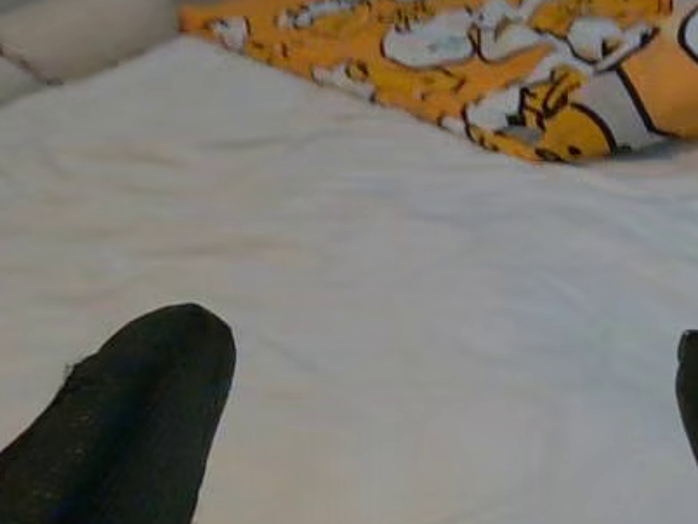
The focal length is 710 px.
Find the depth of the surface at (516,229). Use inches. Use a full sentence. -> Measured from the camera, the surface at (516,229) is 19.9 inches away.
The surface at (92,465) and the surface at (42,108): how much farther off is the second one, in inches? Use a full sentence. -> Behind the surface at (92,465), at a greater camera distance, sits the surface at (42,108), by 36.4 inches.
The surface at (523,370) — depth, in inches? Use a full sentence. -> The depth of the surface at (523,370) is 15.5 inches.
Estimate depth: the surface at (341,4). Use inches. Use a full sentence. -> The camera is separated from the surface at (341,4) by 42.5 inches.
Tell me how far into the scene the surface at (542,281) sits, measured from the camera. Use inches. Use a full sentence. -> The estimated depth of the surface at (542,281) from the camera is 17.8 inches.
